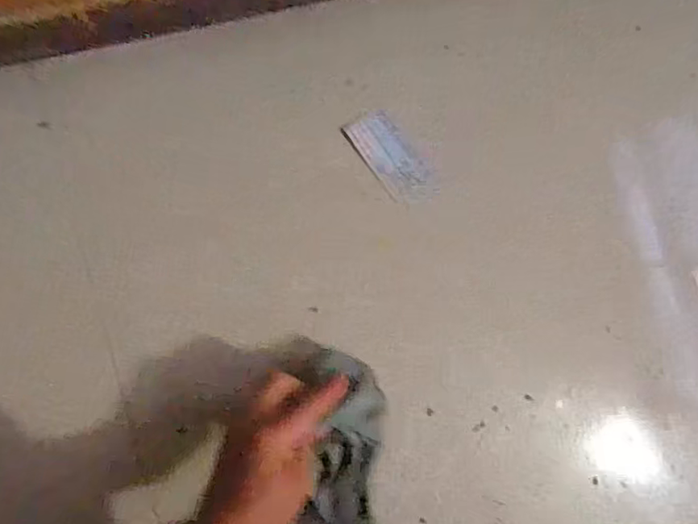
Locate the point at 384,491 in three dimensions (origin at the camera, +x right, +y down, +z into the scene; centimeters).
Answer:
(3.5, 22.6, 56.1)

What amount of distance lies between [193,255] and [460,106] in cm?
31.6

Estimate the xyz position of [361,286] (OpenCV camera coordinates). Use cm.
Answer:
(1.3, 2.5, 57.1)

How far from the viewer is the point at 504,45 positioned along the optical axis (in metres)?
0.609

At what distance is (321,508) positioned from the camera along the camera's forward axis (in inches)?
19.85

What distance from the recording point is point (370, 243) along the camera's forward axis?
572 mm

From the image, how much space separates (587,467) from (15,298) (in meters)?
0.584

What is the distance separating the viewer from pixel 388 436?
56.0cm

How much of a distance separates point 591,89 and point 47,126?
1.839ft

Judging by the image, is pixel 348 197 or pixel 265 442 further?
pixel 348 197

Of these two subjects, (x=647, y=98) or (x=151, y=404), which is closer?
(x=151, y=404)

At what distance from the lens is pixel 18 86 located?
511 mm

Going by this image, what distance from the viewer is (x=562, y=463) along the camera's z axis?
586mm

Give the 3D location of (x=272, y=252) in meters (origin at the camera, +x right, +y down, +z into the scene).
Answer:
(-0.076, -0.009, 0.562)

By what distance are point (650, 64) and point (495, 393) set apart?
400 millimetres

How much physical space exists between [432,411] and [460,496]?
89mm

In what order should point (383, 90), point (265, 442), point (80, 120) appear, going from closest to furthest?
point (265, 442), point (80, 120), point (383, 90)

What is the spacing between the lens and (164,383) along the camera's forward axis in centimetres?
53.6

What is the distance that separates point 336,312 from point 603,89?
38.8cm

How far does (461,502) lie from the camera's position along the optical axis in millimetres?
569

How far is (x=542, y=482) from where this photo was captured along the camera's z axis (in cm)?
58.1

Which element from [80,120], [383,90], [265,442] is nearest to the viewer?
[265,442]

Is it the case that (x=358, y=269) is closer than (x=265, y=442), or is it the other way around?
(x=265, y=442)
